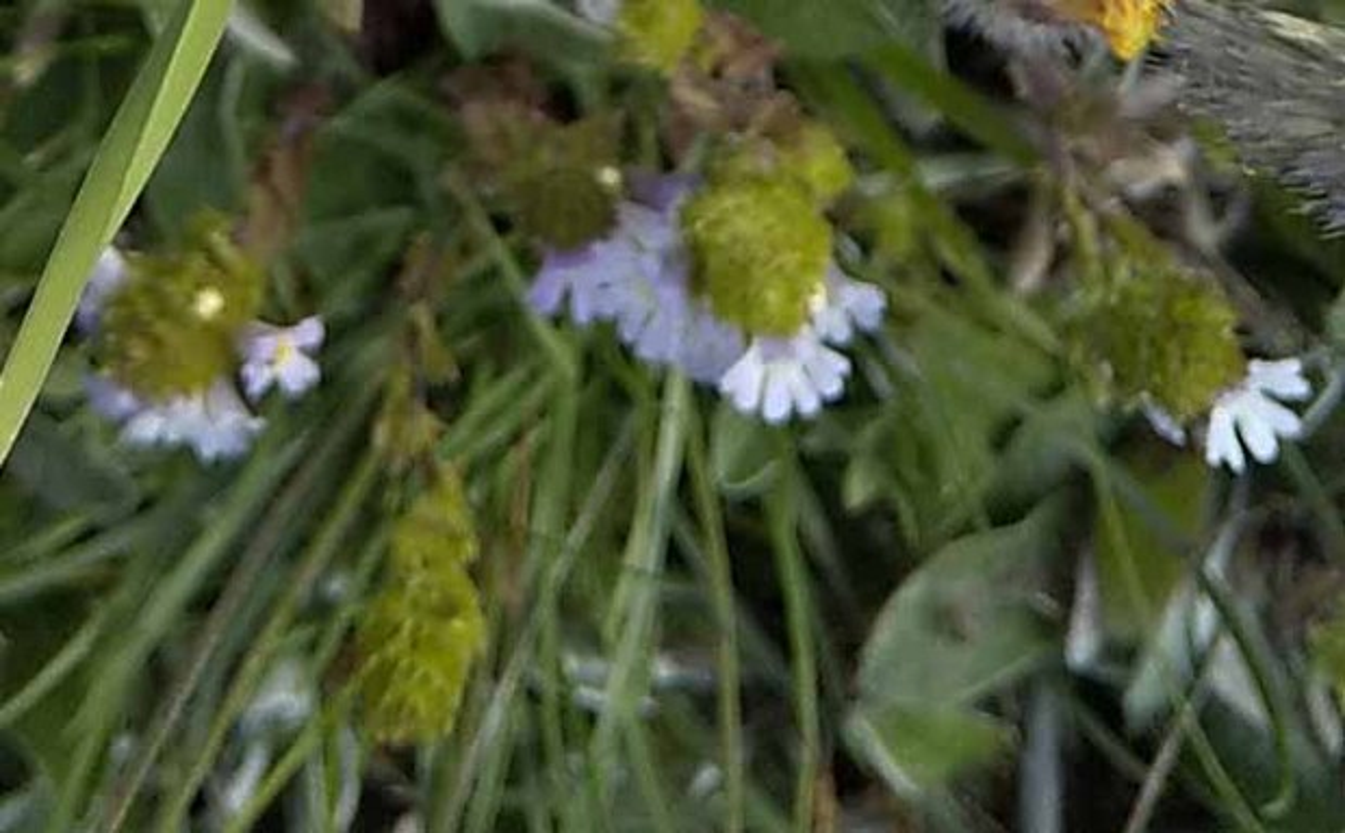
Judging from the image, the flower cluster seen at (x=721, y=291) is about 2.1 cm long.
